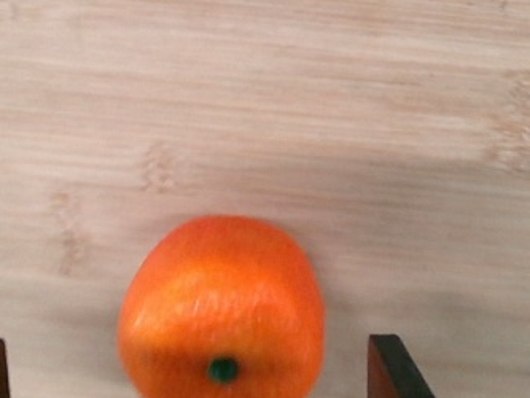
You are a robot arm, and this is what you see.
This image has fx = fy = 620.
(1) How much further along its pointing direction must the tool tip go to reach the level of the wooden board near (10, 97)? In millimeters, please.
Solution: ~63 mm
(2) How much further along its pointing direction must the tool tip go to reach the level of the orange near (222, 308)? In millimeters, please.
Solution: ~17 mm
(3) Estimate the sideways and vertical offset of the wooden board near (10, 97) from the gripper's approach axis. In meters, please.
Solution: Left by 0.068 m, up by 0.073 m
